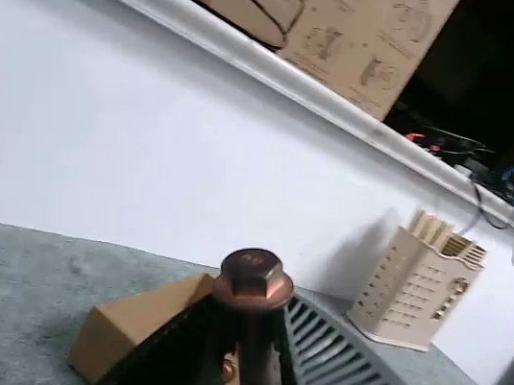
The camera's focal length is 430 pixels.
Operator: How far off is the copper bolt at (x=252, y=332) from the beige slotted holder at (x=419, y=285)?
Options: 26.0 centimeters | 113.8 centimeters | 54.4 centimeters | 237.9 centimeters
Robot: 54.4 centimeters
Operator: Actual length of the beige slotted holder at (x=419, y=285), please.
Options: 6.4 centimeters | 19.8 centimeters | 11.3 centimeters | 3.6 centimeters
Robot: 19.8 centimeters
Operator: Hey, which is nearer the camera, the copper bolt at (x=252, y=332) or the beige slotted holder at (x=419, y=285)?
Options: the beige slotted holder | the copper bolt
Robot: the copper bolt
